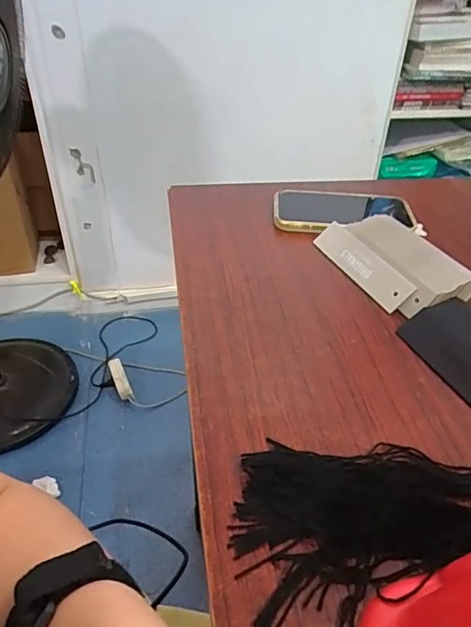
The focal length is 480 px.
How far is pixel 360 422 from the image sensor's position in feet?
1.066

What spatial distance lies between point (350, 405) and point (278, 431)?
56mm

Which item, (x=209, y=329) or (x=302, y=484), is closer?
(x=302, y=484)

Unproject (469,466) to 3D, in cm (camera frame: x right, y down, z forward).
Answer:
(14.7, 9.7, 30.2)

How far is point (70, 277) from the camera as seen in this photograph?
1.481 metres

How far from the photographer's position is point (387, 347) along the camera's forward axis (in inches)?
15.35

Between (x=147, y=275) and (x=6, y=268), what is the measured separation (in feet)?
1.438

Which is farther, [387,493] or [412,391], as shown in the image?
[412,391]

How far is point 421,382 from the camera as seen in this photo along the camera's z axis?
359 mm

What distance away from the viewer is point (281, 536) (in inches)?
10.29

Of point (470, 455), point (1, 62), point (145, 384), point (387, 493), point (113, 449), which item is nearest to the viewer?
point (387, 493)

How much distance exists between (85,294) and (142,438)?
0.546 meters

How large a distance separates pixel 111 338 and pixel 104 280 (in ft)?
0.593

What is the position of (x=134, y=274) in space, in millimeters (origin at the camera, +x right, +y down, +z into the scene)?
(-308, -118, 1462)

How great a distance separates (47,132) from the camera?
112.5 centimetres

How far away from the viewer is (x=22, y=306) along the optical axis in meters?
1.523

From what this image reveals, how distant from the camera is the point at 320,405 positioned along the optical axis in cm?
33.9

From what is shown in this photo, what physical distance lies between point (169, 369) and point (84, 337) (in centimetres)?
31.0

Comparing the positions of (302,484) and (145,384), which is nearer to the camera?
(302,484)

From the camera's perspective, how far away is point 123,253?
141.2 cm

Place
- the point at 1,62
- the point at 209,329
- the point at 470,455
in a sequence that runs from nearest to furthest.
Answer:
the point at 470,455, the point at 209,329, the point at 1,62

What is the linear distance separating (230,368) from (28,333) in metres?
1.267

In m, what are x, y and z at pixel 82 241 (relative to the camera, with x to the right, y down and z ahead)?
(-0.440, -0.208, 1.376)
